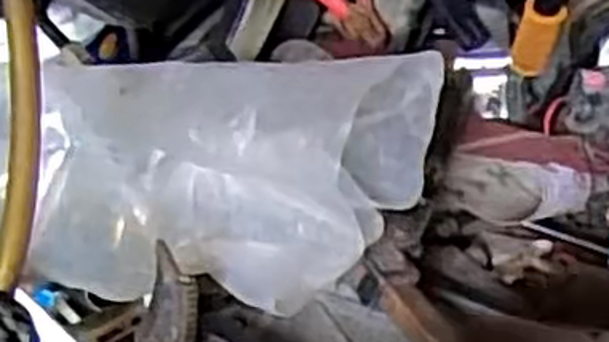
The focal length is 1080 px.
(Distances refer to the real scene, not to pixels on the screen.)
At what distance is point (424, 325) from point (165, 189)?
0.15m

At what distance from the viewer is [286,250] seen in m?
0.52

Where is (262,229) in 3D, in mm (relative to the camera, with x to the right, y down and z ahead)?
(-20, 28, 523)

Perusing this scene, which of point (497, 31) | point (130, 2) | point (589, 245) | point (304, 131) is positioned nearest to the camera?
point (304, 131)

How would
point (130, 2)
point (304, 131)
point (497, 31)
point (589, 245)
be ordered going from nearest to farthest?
point (304, 131)
point (130, 2)
point (589, 245)
point (497, 31)

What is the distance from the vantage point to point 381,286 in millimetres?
549

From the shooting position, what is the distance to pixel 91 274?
23.17 inches

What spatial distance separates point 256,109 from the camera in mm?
476

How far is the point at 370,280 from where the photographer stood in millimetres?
556

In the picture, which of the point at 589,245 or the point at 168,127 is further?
the point at 589,245

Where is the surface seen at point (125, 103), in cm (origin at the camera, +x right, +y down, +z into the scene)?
(-8.7, -3.3, 53.0)

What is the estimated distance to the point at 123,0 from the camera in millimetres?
595

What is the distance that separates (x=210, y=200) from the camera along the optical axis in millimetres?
540

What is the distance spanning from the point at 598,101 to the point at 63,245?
14.38 inches

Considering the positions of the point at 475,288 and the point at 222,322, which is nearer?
the point at 222,322

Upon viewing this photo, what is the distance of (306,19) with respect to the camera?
84.0 cm

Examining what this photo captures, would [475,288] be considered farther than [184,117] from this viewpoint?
Yes

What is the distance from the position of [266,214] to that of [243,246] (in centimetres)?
2.3

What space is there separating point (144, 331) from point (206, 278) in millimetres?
40

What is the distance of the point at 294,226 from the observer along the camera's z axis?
514mm

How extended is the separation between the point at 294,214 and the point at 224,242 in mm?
43

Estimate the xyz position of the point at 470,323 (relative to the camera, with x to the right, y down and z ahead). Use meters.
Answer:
(0.090, 0.082, 0.579)

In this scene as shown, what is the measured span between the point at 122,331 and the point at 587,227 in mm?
313
